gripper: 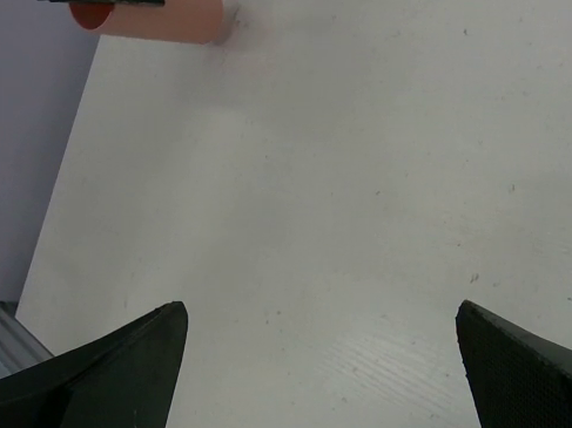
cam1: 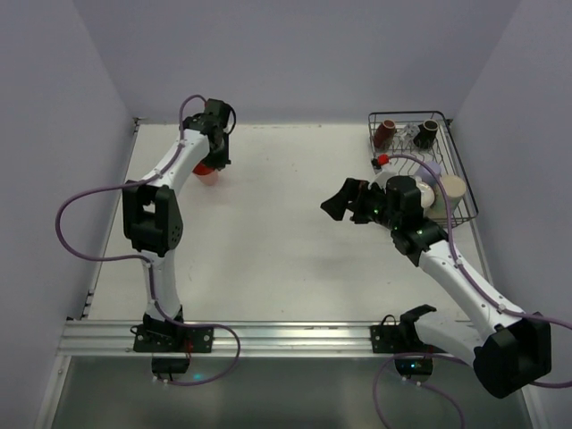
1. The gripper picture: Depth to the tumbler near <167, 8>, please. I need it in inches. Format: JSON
{"value_in": 16.6}
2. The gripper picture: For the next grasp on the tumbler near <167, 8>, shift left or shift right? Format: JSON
{"value": "left"}
